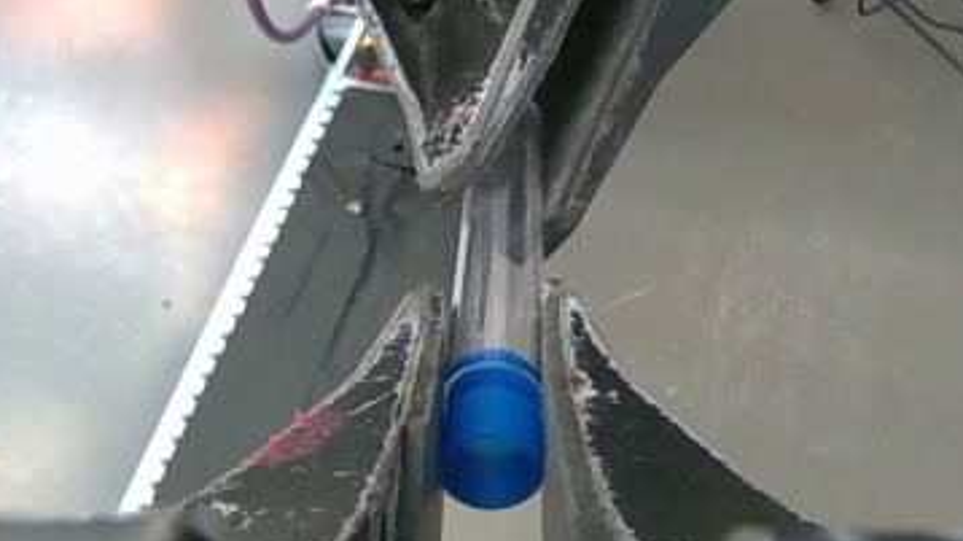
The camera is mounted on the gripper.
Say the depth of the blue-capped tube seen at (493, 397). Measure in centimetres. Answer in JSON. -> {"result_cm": 12.8}
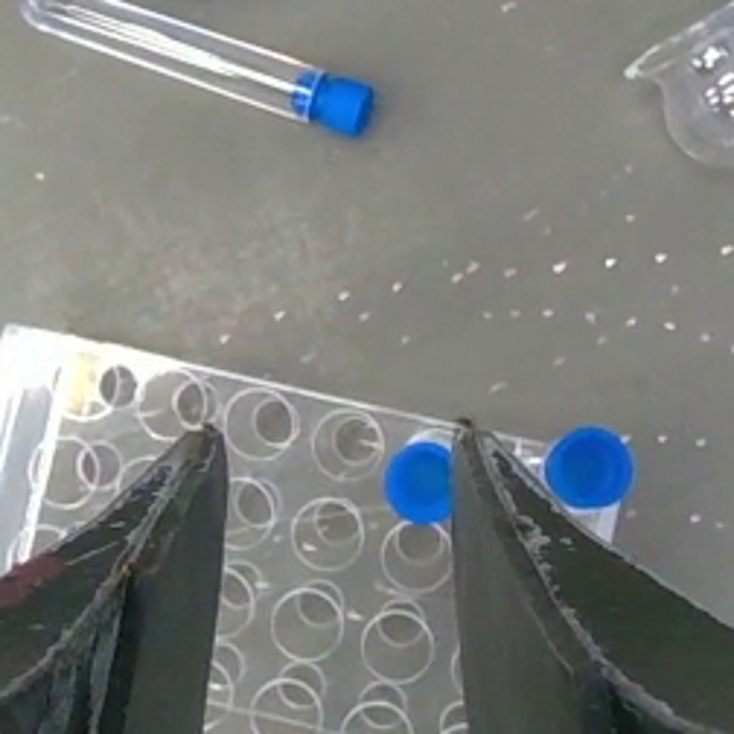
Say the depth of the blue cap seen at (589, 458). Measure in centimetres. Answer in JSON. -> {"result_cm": 17.9}
